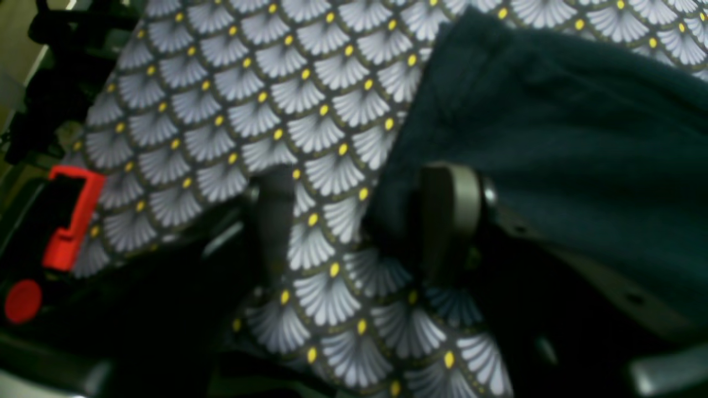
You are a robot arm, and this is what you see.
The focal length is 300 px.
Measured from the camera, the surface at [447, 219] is 8.7 centimetres away.
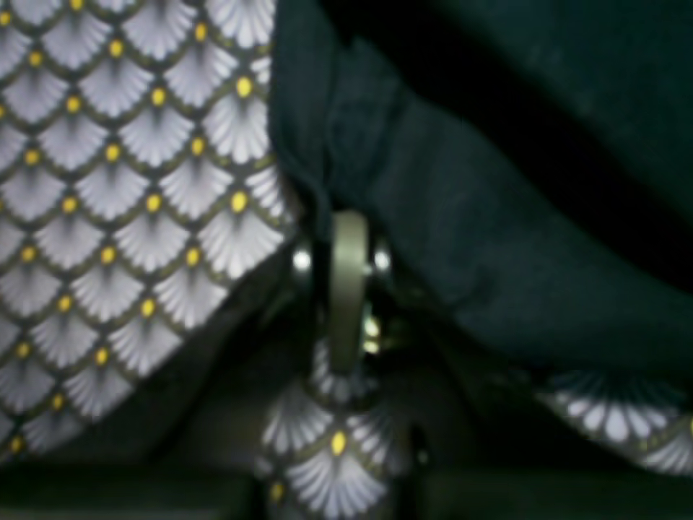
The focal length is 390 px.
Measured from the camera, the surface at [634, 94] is 10.9 centimetres away.
